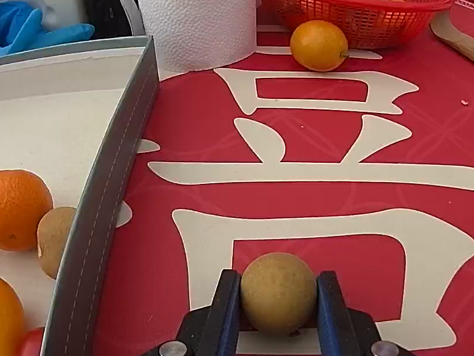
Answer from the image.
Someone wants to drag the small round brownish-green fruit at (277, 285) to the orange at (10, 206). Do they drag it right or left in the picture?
left
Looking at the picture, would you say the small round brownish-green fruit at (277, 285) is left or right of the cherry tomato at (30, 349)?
right
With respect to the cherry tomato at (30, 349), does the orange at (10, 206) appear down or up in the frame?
up
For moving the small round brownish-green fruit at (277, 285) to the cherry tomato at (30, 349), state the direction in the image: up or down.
down
